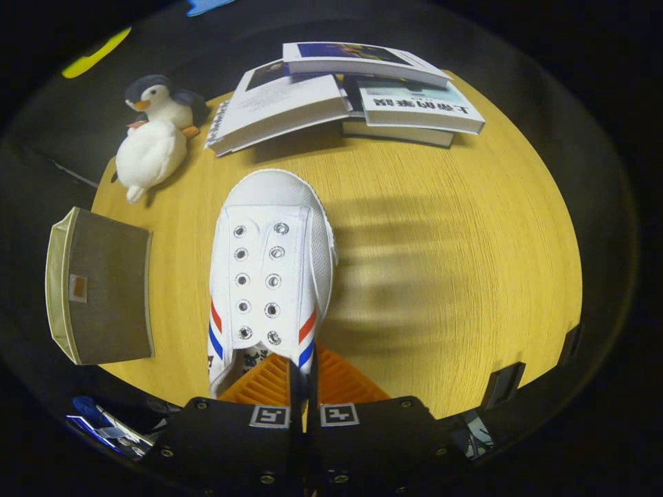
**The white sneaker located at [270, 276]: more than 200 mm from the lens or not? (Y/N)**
N

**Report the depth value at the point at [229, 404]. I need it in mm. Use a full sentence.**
The point at [229, 404] lies at roughly 59 mm from the camera.

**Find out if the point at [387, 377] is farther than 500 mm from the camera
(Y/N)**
N

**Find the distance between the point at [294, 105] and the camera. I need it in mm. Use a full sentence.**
The camera is separated from the point at [294, 105] by 208 mm.

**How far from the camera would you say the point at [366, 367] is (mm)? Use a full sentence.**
The point at [366, 367] appears at a camera distance of 238 mm.

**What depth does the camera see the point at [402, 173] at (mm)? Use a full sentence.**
As far as I can tell, the point at [402, 173] is 292 mm from the camera.

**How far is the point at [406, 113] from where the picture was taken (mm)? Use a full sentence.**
Relative to the camera, the point at [406, 113] sits at a depth of 239 mm.

